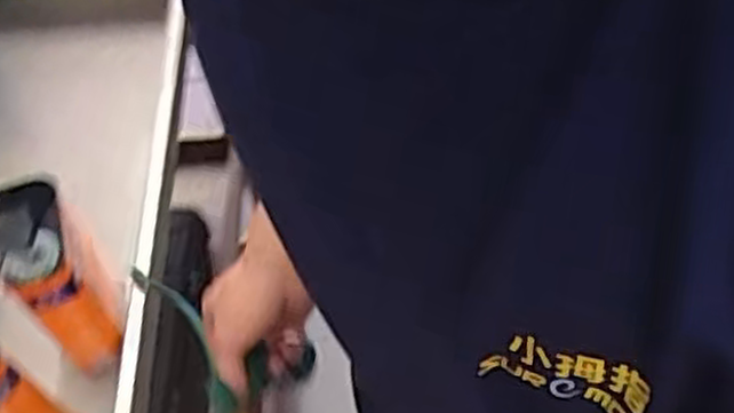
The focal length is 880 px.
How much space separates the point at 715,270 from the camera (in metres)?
0.23

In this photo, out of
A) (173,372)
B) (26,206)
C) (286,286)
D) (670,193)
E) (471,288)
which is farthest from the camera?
(173,372)

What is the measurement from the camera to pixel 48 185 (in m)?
0.85

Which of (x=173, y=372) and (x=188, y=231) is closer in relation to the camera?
(x=173, y=372)

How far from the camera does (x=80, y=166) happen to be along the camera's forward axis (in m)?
1.20

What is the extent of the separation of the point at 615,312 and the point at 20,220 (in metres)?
0.67

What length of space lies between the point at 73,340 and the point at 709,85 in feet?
2.69

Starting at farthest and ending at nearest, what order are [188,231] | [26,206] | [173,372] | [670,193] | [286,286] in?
[188,231]
[173,372]
[26,206]
[286,286]
[670,193]

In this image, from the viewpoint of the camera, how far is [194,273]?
1.32 meters

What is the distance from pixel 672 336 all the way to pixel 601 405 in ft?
0.19

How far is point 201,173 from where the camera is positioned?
1426 mm

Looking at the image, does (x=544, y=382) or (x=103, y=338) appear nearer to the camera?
(x=544, y=382)

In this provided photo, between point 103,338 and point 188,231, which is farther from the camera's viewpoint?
point 188,231

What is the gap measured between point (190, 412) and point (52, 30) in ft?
1.79

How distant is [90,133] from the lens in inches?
48.09

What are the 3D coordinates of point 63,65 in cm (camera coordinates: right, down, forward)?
(-40.4, -18.7, 124.1)

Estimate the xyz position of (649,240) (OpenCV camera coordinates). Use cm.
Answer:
(7.6, 0.9, 23.2)

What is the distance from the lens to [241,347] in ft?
2.41

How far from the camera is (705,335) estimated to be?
0.24 m

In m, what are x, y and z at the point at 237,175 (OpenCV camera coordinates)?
(-0.208, -0.049, 1.465)

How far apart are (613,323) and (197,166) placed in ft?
4.00

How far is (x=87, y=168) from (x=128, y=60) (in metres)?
0.17

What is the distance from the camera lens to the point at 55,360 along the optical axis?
3.231ft
